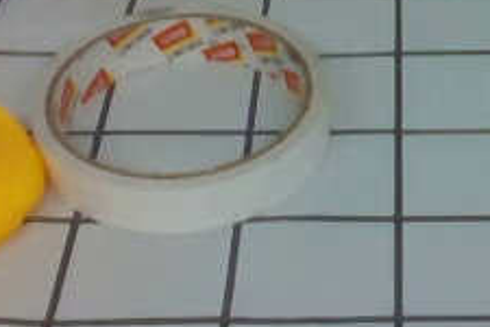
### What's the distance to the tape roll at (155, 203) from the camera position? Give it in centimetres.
40.4 cm.

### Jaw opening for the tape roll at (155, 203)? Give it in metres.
0.093 m.

